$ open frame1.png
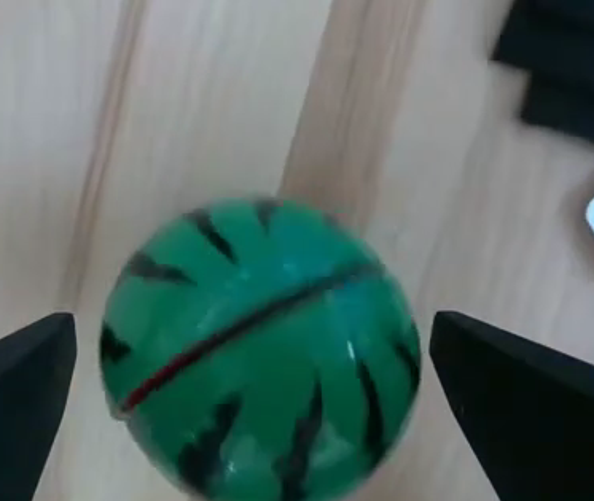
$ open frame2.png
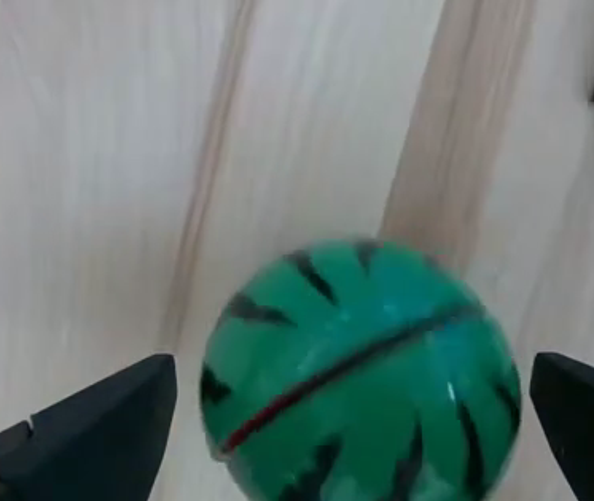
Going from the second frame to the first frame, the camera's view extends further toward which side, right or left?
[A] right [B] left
[A] right
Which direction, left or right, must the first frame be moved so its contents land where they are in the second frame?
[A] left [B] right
[B] right
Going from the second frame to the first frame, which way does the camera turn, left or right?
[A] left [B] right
[B] right
